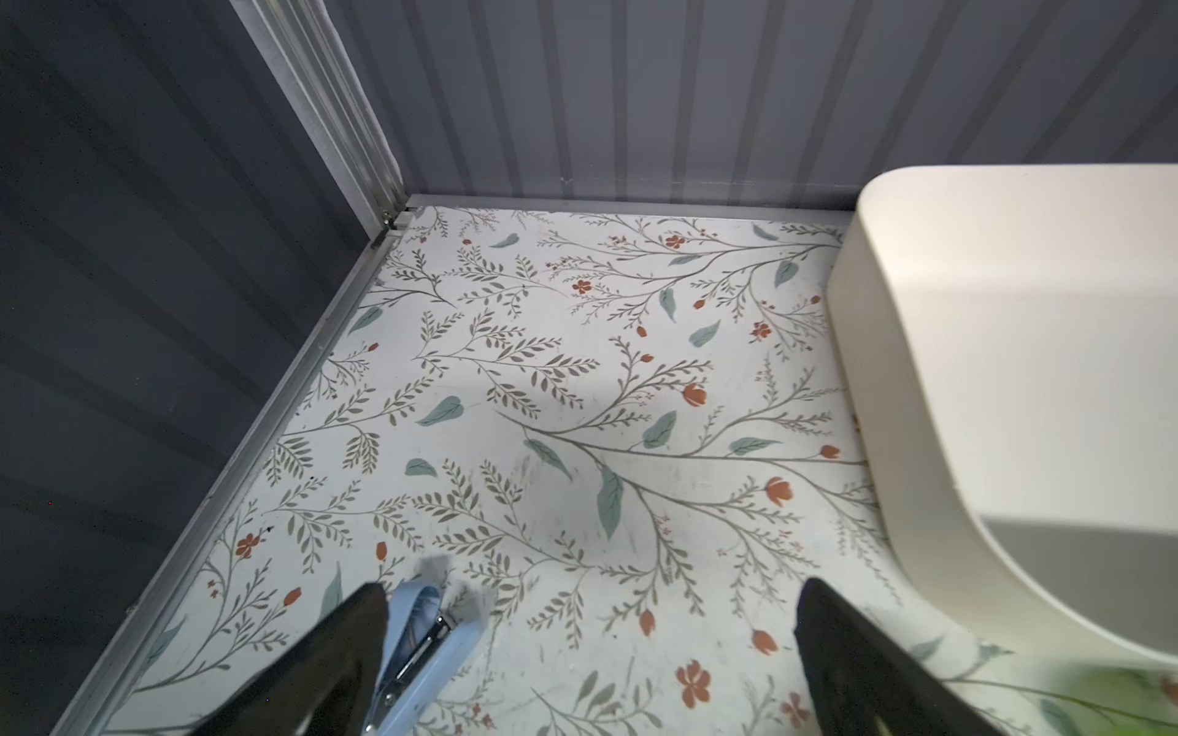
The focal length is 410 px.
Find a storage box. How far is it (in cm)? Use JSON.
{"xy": [1020, 351], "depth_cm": 27.0}
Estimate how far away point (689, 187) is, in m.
0.405
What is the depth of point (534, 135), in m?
0.396
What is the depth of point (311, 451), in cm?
28.0
